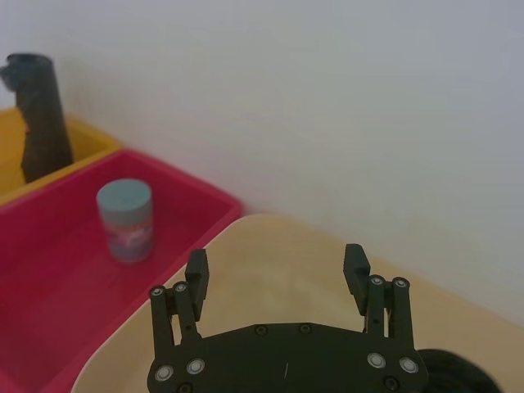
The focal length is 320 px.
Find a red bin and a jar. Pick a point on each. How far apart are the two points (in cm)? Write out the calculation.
Red bin: at (49, 295), depth ~ 29.9 cm
Jar: at (125, 219), depth ~ 29.9 cm
Difference in the image plane ~ 10.2 cm
Depth difference = 29.9 - 29.9 = 0.0 cm
Straight-line distance = sqrt(difference in the image plane**2 + depth difference**2) = sqrt(10.2**2 + 0.0**2) = 10.2 cm
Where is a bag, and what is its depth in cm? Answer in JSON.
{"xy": [37, 115], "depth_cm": 34.3}
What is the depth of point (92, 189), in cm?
36.3
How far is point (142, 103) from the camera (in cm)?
36.4
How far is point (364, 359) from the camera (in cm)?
10.4
